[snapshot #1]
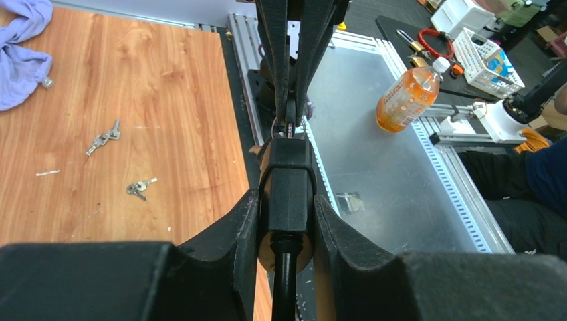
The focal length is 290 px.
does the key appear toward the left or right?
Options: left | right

left

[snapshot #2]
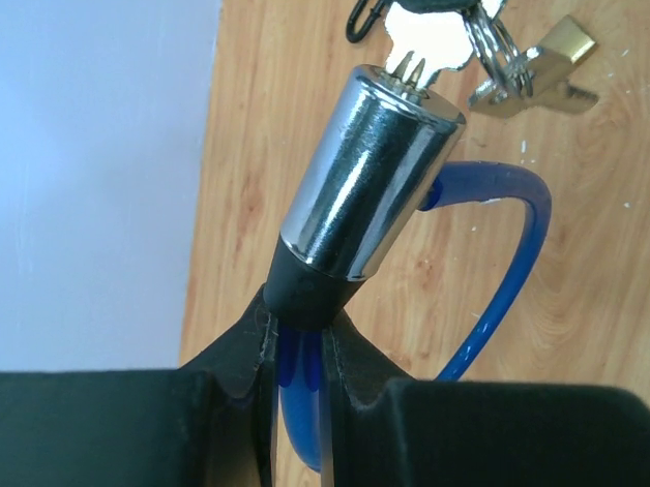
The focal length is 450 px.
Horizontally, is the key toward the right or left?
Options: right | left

right

